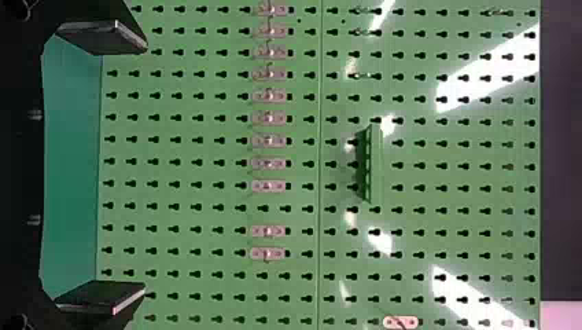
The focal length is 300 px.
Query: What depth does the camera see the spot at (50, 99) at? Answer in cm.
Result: 53.8 cm
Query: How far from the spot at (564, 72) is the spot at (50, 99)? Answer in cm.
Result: 114.9 cm
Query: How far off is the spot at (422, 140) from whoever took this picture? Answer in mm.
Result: 675 mm
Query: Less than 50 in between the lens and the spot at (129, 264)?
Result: Yes
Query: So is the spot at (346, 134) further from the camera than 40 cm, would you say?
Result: Yes
